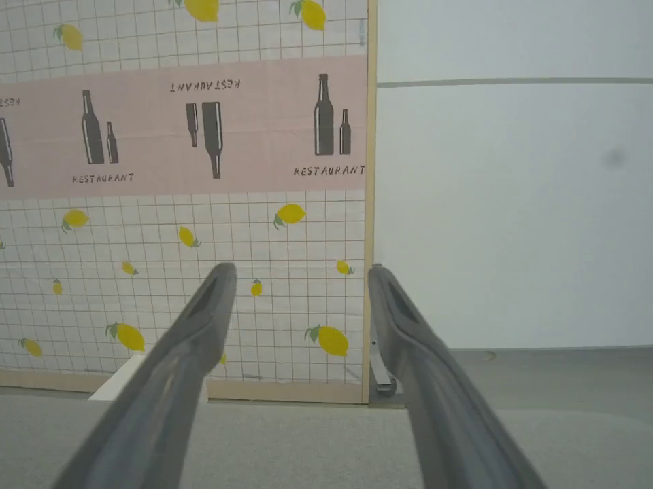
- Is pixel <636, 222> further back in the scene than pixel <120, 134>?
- yes
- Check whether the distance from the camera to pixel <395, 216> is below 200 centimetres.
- yes
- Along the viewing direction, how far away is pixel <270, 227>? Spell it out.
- eighty-six centimetres
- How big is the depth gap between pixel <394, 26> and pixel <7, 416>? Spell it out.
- fifty-one centimetres
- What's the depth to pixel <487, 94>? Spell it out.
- ninety-five centimetres
